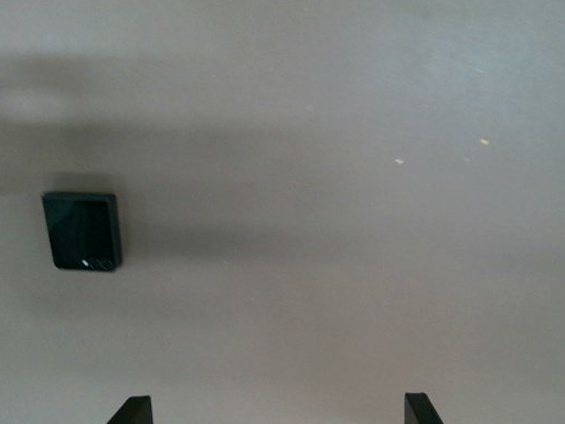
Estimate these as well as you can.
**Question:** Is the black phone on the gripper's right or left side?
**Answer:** left

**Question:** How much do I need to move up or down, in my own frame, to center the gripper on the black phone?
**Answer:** up 0.055 metres

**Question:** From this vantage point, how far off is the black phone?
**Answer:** 0.435 metres

